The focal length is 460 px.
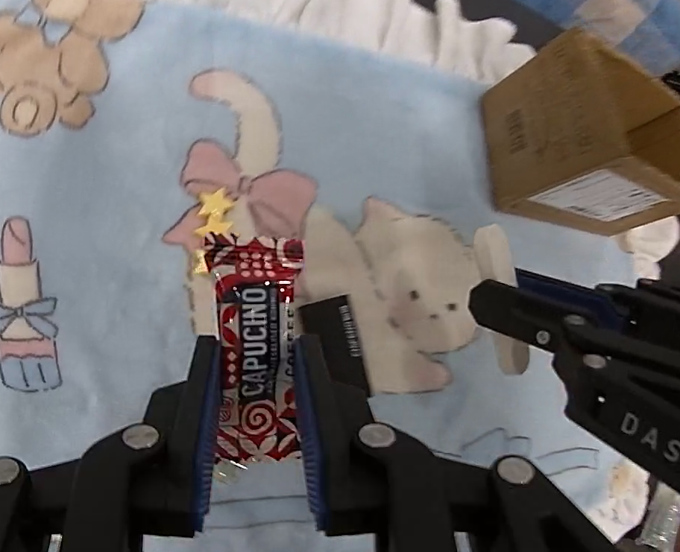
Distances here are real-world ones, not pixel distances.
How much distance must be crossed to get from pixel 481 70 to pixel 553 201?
0.441ft

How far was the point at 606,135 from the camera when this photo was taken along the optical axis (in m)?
0.232

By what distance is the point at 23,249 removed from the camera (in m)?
0.190

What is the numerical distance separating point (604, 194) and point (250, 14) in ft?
0.913

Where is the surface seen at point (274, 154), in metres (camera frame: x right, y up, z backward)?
(-0.038, 0.072, -0.262)

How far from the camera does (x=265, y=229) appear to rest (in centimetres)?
25.3

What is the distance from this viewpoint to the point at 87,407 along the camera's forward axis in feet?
0.642

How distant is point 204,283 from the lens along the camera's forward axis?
233mm

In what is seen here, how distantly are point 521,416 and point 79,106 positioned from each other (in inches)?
14.23

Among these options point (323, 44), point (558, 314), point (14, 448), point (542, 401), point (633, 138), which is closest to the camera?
point (558, 314)

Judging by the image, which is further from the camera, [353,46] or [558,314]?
[353,46]

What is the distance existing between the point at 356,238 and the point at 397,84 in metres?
0.126

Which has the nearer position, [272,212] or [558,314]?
[558,314]

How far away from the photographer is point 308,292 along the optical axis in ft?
0.845

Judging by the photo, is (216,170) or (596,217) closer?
(216,170)

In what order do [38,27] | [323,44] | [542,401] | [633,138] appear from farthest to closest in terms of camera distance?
[633,138] > [542,401] > [323,44] > [38,27]

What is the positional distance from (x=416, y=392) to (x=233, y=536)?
138 millimetres

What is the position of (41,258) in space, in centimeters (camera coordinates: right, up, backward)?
(-14.8, 0.6, -19.4)

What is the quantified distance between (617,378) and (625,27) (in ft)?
2.602

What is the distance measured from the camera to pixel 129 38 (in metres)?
0.229

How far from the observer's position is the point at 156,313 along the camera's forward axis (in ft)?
0.722

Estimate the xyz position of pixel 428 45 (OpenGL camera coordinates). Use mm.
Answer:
(78, 183, -335)

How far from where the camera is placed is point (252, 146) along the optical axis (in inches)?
10.13
